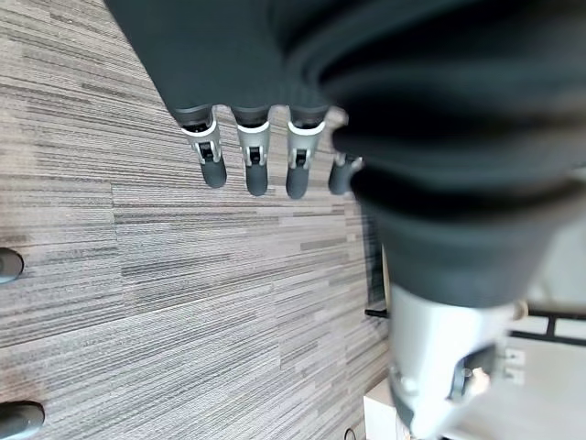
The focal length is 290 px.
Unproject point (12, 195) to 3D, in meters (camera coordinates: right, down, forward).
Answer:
(-0.492, -0.072, 0.481)

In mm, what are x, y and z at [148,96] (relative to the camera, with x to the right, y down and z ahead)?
(-341, -317, 642)

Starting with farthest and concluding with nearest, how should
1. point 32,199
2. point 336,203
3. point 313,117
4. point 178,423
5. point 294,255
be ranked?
point 336,203 → point 294,255 → point 178,423 → point 32,199 → point 313,117

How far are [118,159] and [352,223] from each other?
899 millimetres

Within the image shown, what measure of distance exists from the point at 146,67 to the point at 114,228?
2.077 ft

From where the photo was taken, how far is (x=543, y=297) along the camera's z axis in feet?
3.566

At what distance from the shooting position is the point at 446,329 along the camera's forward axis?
71mm

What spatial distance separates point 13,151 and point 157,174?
0.787 feet

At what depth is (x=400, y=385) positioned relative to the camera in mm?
120

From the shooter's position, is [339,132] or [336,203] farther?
[336,203]

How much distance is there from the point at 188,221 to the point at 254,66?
701mm

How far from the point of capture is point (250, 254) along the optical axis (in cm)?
85.2

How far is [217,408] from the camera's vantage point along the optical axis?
0.764m

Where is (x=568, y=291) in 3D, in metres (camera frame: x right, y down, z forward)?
(0.978, 0.198, 1.036)

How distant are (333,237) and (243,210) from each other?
0.445 metres

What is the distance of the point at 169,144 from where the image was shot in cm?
67.8

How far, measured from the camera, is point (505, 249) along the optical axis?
53mm

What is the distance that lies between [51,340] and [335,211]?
36.69 inches

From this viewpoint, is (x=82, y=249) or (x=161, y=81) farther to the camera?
(x=82, y=249)

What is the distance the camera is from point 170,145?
68.0cm

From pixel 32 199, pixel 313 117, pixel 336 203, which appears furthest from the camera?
pixel 336 203

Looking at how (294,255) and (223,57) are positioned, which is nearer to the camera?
(223,57)

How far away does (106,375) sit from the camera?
0.583 m
